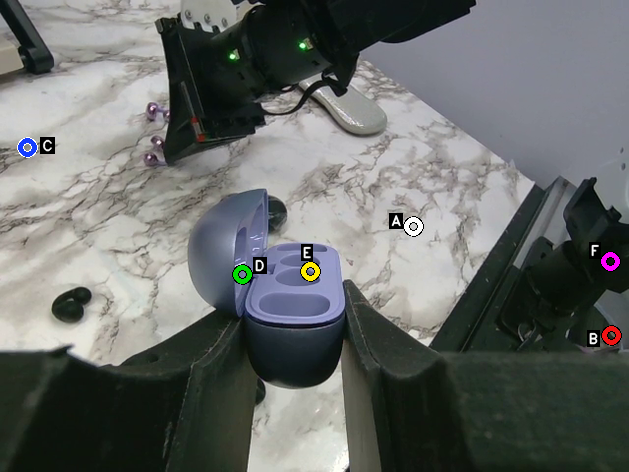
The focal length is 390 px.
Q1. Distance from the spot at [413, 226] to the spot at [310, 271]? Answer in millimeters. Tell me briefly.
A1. I'd say 359mm.

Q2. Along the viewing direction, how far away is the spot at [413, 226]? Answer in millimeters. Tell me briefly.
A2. It's 458mm away.

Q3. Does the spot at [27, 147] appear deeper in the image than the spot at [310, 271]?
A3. yes

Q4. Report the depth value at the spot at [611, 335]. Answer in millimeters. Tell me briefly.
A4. About 453mm.

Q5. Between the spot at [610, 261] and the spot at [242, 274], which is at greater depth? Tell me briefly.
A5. Probably the spot at [610, 261].

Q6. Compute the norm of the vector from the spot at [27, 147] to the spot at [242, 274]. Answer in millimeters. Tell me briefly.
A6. It's about 355mm.

